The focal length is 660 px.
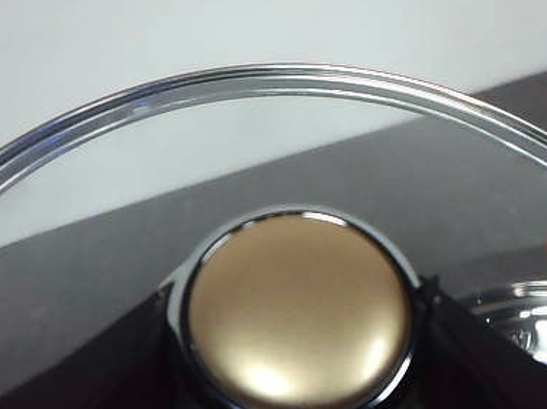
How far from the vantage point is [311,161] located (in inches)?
32.53

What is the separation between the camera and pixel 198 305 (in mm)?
105

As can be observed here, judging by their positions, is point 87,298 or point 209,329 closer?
point 209,329

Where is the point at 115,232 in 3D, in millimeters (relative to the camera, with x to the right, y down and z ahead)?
(-191, 34, 809)

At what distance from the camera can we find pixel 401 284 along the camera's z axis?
108mm

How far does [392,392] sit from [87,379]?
43 millimetres

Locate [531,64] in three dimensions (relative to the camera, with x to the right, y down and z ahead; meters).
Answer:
(0.335, -0.182, 0.838)

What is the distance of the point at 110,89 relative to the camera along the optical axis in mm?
729

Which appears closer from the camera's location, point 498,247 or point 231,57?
point 498,247

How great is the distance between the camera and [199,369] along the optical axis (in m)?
0.099

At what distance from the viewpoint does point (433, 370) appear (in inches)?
4.32

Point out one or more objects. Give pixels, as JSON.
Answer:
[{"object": "glass lid", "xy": [83, 183]}]

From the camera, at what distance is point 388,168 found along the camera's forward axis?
0.779 metres

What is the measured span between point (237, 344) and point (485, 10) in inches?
30.36

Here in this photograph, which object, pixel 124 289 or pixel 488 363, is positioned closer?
pixel 488 363

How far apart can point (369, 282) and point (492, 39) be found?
2.543ft

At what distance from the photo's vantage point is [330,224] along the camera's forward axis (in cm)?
11.3
